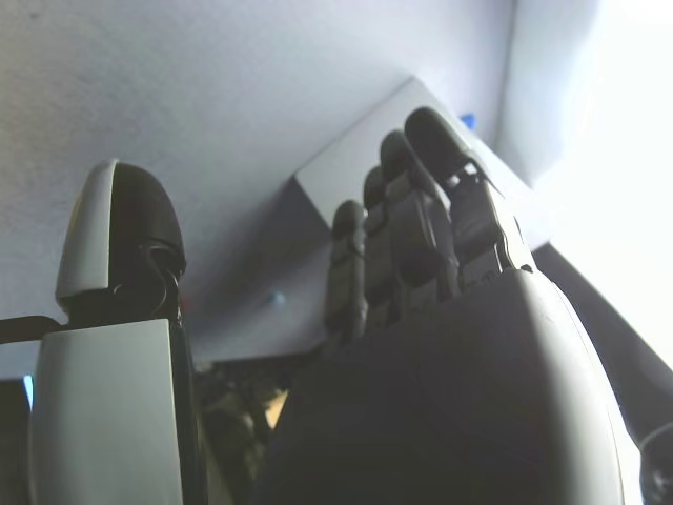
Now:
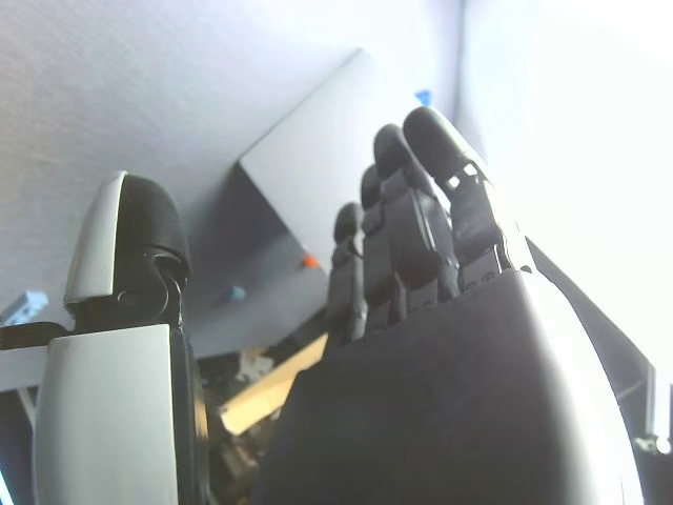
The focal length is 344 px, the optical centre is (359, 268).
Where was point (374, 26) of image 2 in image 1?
[426, 56]
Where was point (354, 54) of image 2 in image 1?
[407, 81]
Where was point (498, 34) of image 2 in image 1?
[544, 62]
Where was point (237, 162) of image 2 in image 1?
[292, 176]
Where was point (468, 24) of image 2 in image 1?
[514, 53]
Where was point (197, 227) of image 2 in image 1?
[251, 234]
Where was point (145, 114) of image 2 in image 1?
[222, 131]
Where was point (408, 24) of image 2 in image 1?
[457, 54]
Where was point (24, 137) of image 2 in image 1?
[123, 147]
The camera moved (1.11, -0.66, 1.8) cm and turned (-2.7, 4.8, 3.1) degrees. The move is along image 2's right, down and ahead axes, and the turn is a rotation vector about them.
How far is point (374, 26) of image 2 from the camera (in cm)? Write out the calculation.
Same point in image 1: (426, 56)
Lens distortion: small
Corrected for the turn = (426, 56) rotated by (2.7, -4.8, -3.1) degrees = (386, 33)
Disparity in x = 386 - 374 = 12 px
Pixels from centre = 386 - 359 = 27 px
Depth = (focal length · move right - pixels from centre · move ahead) / disparity = (344 · 1.11 - 27 · 1.8) / 12 = (381.84 - 48.6) / 12 = 333.24 / 12 = 27.8 cm
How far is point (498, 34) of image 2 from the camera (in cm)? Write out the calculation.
Same point in image 1: (544, 62)
Lens distortion: small
Corrected for the turn = (544, 62) rotated by (2.7, -4.8, -3.1) degrees = (502, 39)
Disparity in y = 39 - 34 = 5 px, too small to triangulate
Depth by eye ≈ 32.6 cm
